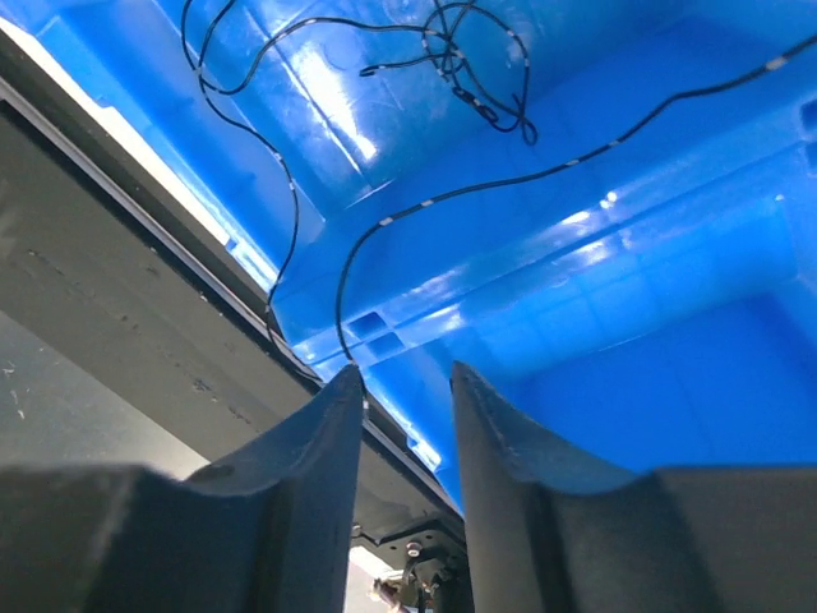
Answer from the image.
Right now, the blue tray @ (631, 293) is 18.0 cm from the gripper tips.
